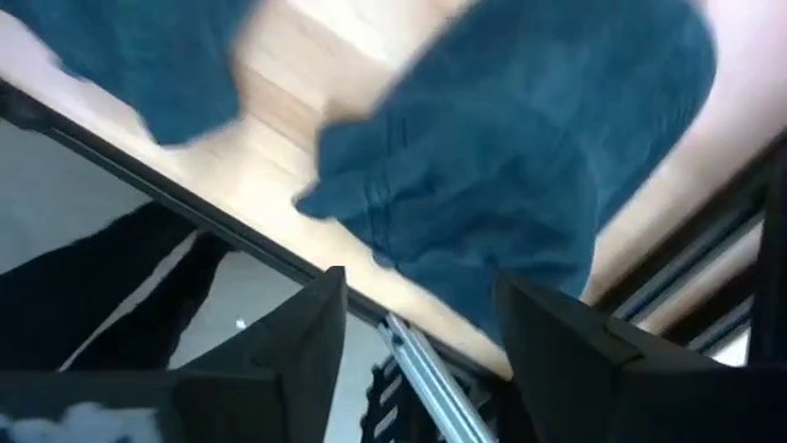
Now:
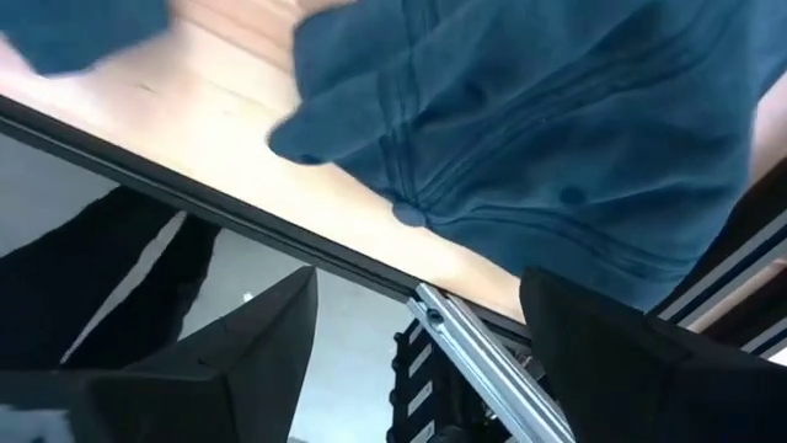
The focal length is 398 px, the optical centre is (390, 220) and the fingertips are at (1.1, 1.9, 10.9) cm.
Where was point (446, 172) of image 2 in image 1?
[410, 234]
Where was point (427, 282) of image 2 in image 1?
[394, 313]
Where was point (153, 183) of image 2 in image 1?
[197, 214]
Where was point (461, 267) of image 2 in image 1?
[420, 303]
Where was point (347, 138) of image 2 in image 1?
[346, 205]
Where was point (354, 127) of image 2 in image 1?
[351, 199]
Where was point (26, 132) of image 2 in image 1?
[122, 171]
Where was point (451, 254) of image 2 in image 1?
[413, 292]
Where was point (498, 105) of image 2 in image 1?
[446, 194]
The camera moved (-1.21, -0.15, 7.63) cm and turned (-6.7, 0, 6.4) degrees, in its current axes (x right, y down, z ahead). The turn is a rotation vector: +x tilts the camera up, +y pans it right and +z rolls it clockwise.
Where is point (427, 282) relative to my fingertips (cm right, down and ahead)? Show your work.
In image 1: (394, 313)
Lens distortion: small
With the camera's turn undone = (394, 313) rotated by (6.7, 0, -6.4) degrees = (401, 264)
Parallax in x = 401 - 427 = -26 px
Pixels from centre = 401 - 390 = 11 px
Depth = (focal length × move right - pixels from centre × move ahead) / parallax = (398 × (-1.21) - 11 × 7.63) / (-26) = (-481.58 - 83.93) / (-26) = -565.51 / (-26) = 21.8 cm
Right of the camera = (x - centre x) × depth / focal length = (427 - 390) × 21.8 / 398 = 2.0 cm
Down from the camera = (y - centre y) × depth / focal length = (282 - 220) × 21.8 / 398 = 3.4 cm
Offset = (right, down, depth) - fingertips = (2.0, 3.4, 21.8) - (1.1, 1.9, 10.9) = (0.9, 1.5, 10.9) cm
Between the fingers? no
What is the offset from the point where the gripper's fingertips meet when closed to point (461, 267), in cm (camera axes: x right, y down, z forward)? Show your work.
In image 1: (420, 303)
Lens distortion: small
With the camera's turn undone = (420, 303) rotated by (6.7, 0, -6.4) degrees = (426, 252)
Parallax in x = 426 - 461 = -35 px
Pixels from centre = 426 - 390 = 36 px
Depth = (focal length × move right - pixels from centre × move ahead) / parallax = (398 × (-1.21) - 36 × 7.63) / (-35) = (-481.58 - 274.68) / (-35) = -756.26 / (-35) = 21.6 cm
Right of the camera = (x - centre x) × depth / focal length = (461 - 390) × 21.6 / 398 = 3.9 cm
Down from the camera = (y - centre y) × depth / focal length = (267 - 220) × 21.6 / 398 = 2.6 cm
Offset = (right, down, depth) - fingertips = (3.9, 2.6, 21.6) - (1.1, 1.9, 10.9) = (2.8, 0.7, 10.7) cm
Between the fingers? no
